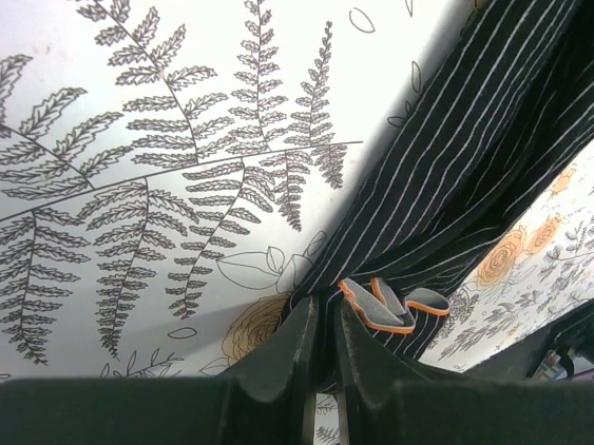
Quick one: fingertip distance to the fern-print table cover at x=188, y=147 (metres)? 0.074 metres
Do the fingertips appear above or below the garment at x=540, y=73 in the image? below
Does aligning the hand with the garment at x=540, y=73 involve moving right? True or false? true
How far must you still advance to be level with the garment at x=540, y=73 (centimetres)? 5.5 centimetres
